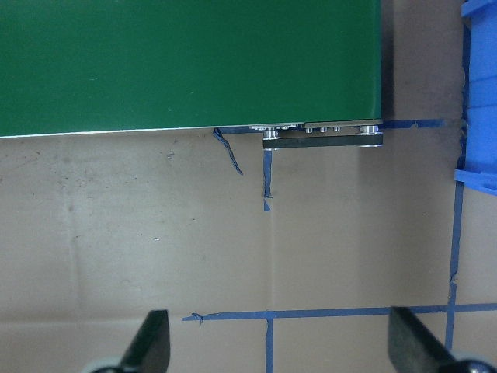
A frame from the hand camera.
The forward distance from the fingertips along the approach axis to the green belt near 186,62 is 208 mm.
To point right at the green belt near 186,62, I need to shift 75 mm left and 162 mm up.
